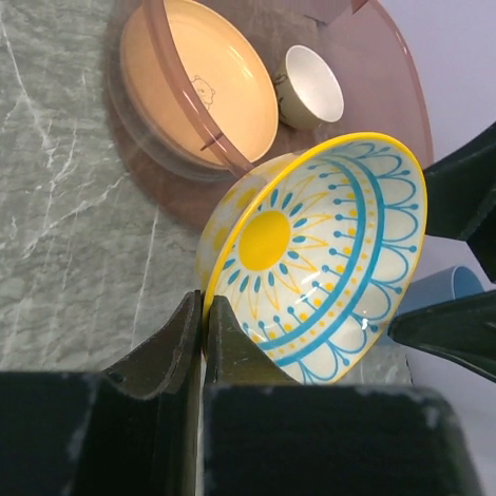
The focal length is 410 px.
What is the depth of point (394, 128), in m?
0.574
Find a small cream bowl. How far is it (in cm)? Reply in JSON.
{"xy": [311, 87], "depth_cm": 56.1}
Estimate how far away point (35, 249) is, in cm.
35.8
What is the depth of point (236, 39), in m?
0.499
